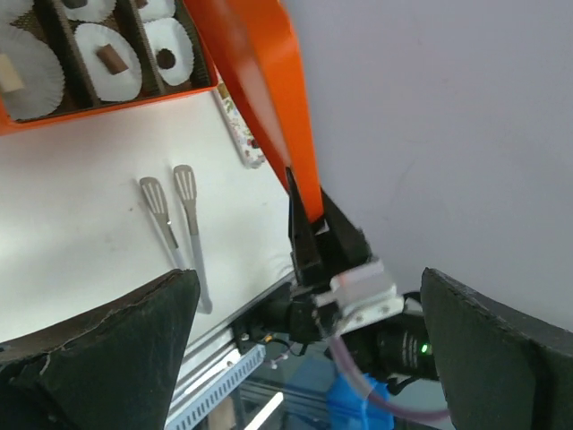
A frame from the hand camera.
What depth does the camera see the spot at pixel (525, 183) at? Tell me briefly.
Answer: About 75.7 centimeters from the camera.
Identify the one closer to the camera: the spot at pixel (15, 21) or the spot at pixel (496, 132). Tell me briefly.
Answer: The nearer one is the spot at pixel (15, 21).
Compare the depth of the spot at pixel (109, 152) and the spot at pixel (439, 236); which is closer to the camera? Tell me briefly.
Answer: Closer: the spot at pixel (109, 152)
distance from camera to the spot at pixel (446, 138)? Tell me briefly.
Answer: Somewhere near 81.7 centimeters.
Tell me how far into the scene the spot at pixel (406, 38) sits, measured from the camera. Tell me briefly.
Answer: 80.8 centimeters or so.
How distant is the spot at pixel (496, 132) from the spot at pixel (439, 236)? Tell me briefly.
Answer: Approximately 26.1 centimeters.
